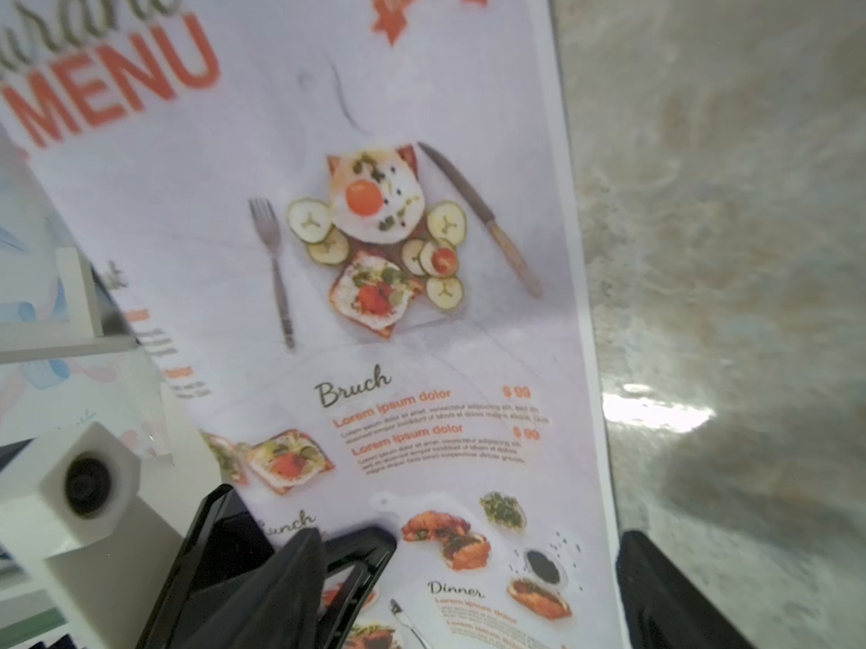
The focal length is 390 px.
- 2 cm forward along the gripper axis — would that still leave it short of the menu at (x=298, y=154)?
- yes
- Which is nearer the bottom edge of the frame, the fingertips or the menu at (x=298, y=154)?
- The fingertips are nearer the bottom of the frame than the menu at (x=298, y=154).
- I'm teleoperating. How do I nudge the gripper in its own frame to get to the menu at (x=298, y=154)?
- You'd move 4.5 cm left, 8.1 cm up and 3.8 cm forward.
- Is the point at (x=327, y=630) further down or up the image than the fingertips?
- The point at (x=327, y=630) is further down in the image.
